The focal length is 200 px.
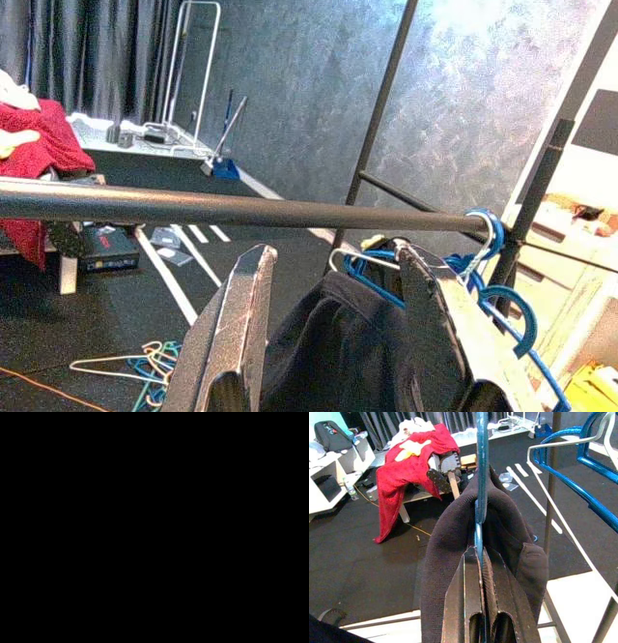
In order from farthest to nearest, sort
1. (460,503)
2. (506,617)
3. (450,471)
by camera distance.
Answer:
1. (450,471)
2. (460,503)
3. (506,617)

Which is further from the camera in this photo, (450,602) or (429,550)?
(429,550)

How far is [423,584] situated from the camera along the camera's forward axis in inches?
4.77

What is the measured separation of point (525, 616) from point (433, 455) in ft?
4.24

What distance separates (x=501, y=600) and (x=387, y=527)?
144.3 cm

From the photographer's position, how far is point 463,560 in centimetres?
8.7

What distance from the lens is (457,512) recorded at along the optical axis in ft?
0.38

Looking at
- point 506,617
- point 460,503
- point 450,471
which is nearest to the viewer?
point 506,617

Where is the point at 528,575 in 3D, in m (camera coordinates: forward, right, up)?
(0.120, 0.040, -0.030)

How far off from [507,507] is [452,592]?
6.7 centimetres

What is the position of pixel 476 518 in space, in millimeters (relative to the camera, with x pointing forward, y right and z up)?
(101, 7, 4)

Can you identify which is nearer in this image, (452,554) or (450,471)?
(452,554)

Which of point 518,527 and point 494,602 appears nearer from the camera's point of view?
point 494,602

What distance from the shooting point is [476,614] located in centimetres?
6.6

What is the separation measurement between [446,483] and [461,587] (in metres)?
1.14

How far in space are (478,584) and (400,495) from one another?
4.270 ft

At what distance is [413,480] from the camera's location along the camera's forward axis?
1.24 m

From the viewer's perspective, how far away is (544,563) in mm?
123

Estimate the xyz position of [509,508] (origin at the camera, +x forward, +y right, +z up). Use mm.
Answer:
(122, 29, 11)

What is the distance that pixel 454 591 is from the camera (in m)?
0.07

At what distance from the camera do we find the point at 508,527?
126 mm

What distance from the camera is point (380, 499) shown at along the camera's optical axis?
1.30 meters

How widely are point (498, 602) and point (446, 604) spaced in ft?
0.06
